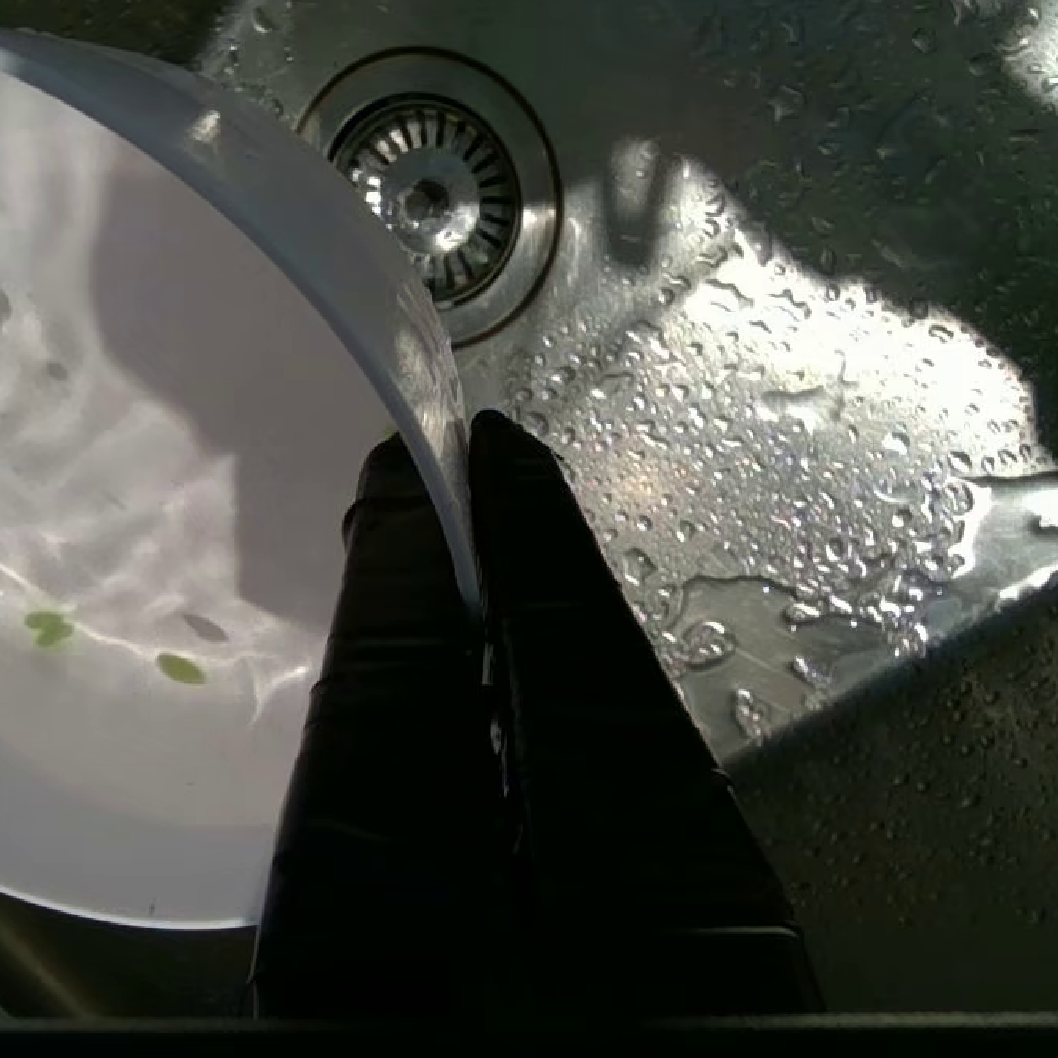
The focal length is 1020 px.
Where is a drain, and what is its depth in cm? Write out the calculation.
Position in the image: (416, 121)
Endpoints: (371, 60), (536, 290)
Size in pixels = √((536 - 371)² + (290 - 60)²) = 283 px
Real size ≈ 10.5 cm
Depth = focal length × real size / size in pixels = 1020 × 10.5 / 283 = 37.8 cm
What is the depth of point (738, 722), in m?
0.432
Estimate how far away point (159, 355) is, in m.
0.163
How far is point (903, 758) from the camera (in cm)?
38.2
